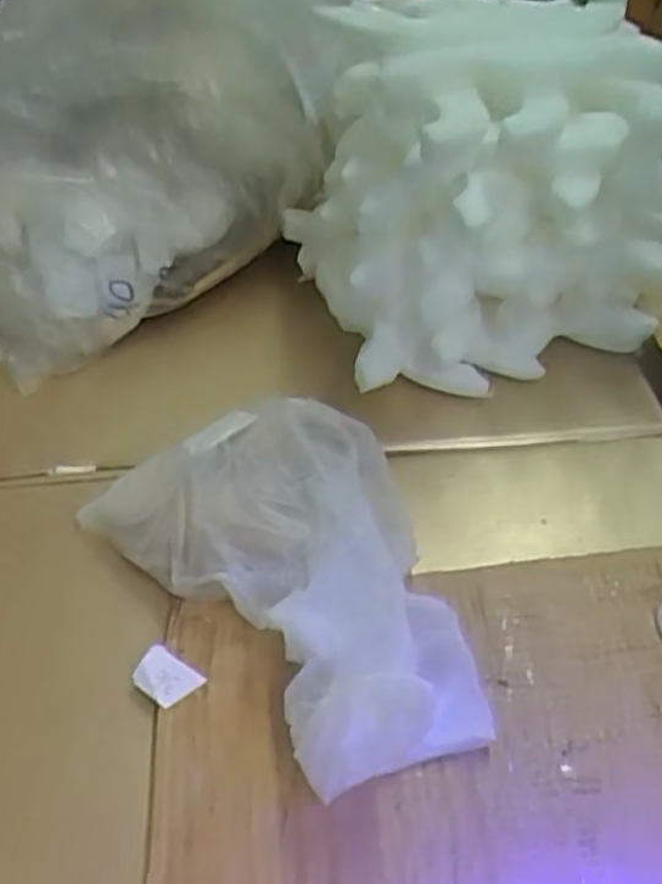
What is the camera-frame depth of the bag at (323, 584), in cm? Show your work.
Edge pixels: (213, 423), (390, 773)
Real size across the view ≈ 19.0 cm
Apparent size = √((390 − 213)² + (773 − 423)²) = 392 px
Focal length ≈ 830 px
Distance = focal length × real size / apparent size = 830 × 19.0 / 392 = 40.2 cm
